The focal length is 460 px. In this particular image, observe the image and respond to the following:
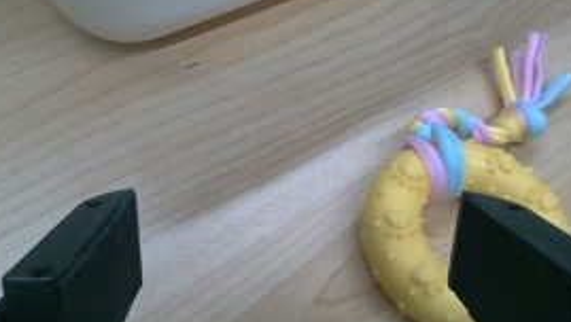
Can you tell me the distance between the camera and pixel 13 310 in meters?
0.06

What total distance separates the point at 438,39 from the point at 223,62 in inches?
3.86

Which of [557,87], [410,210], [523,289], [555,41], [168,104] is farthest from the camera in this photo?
[555,41]

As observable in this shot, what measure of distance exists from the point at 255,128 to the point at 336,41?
0.198 ft

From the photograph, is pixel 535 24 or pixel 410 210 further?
pixel 535 24

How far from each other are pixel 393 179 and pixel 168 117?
0.283 ft

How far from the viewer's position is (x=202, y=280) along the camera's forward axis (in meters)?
0.14

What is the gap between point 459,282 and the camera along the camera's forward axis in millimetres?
97

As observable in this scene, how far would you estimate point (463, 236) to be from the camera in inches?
3.77

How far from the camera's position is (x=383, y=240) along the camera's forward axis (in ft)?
0.47

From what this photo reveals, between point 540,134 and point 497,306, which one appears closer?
point 497,306

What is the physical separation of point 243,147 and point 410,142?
6.0 cm

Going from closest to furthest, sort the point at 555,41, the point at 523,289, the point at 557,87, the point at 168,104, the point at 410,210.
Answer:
1. the point at 523,289
2. the point at 410,210
3. the point at 168,104
4. the point at 557,87
5. the point at 555,41

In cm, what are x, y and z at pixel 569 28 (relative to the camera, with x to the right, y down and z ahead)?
(13.5, -6.3, 23.3)

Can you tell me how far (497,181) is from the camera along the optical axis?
15.9cm

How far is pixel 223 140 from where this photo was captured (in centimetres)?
17.3

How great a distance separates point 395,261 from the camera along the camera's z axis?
0.453 ft

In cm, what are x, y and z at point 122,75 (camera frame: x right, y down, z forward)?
(-6.6, -3.4, 18.2)

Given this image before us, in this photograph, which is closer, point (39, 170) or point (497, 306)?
point (497, 306)

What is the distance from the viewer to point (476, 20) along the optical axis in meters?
0.23

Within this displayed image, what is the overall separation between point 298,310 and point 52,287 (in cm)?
9.5

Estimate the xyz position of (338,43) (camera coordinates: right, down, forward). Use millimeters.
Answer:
(23, -51, 208)

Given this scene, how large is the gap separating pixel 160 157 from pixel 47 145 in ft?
0.14
